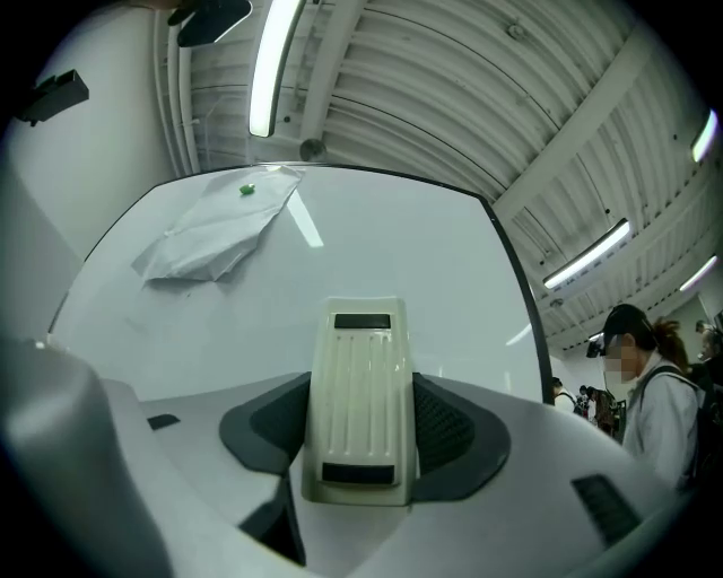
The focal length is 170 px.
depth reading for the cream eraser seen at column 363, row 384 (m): 0.085
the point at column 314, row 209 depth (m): 0.227
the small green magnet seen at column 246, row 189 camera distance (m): 0.240
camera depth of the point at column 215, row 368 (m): 0.109
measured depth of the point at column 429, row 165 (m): 1.399
